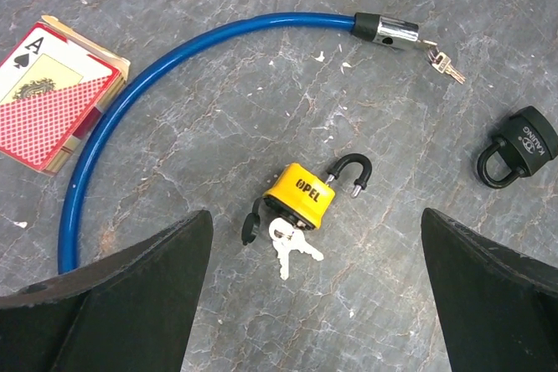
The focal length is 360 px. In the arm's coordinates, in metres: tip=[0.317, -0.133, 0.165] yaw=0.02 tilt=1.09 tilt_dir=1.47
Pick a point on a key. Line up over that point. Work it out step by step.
Key: pixel (441, 62)
Spot straight below the gripper: (279, 229)
Error right in the picture ≈ 0.162 m
Error up in the picture ≈ 0.167 m
Picture right, in the arm's axes = (cos(yaw), sin(yaw)) = (cos(0.02), sin(0.02)) = (1.000, 0.020)
Picture up, in the arm's axes = (-sin(yaw), cos(yaw)) = (-0.020, 1.000)
Move = error right · picture right + error up · picture up = 0.162 · (1.000, 0.020) + 0.167 · (-0.020, 1.000) = (0.159, 0.170) m
New position = tip + move = (0.317, -0.133) + (0.159, 0.170) = (0.476, 0.037) m
Length of the move = √(0.159² + 0.170²) = 0.233 m
Lined up before the move (within 0.02 m)? 0.233 ≥ 0.02, so no
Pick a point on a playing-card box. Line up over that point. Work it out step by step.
Playing-card box: pixel (33, 108)
Spot straight below the gripper: (279, 229)
Error right in the picture ≈ -0.173 m
Error up in the picture ≈ 0.082 m
Picture right, in the arm's axes = (cos(yaw), sin(yaw)) = (cos(0.02), sin(0.02)) = (1.000, 0.020)
Picture up, in the arm's axes = (-sin(yaw), cos(yaw)) = (-0.020, 1.000)
Move = error right · picture right + error up · picture up = -0.173 · (1.000, 0.020) + 0.082 · (-0.020, 1.000) = (-0.175, 0.079) m
New position = tip + move = (0.317, -0.133) + (-0.175, 0.079) = (0.142, -0.054) m
Length of the move = √((-0.175)² + 0.079²) = 0.192 m
Lined up before the move (within 0.02 m)? 0.192 ≥ 0.02, so no
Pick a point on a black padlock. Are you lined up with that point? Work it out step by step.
Black padlock: pixel (527, 142)
Spot straight below the gripper: (279, 229)
Error right in the picture ≈ 0.237 m
Error up in the picture ≈ 0.082 m
Picture right, in the arm's axes = (cos(yaw), sin(yaw)) = (cos(0.02), sin(0.02)) = (1.000, 0.020)
Picture up, in the arm's axes = (-sin(yaw), cos(yaw)) = (-0.020, 1.000)
Move = error right · picture right + error up · picture up = 0.237 · (1.000, 0.020) + 0.082 · (-0.020, 1.000) = (0.235, 0.087) m
New position = tip + move = (0.317, -0.133) + (0.235, 0.087) = (0.552, -0.046) m
Length of the move = √(0.235² + 0.087²) = 0.251 m
Lined up (within 0.02 m)? 0.251 ≥ 0.02, so no
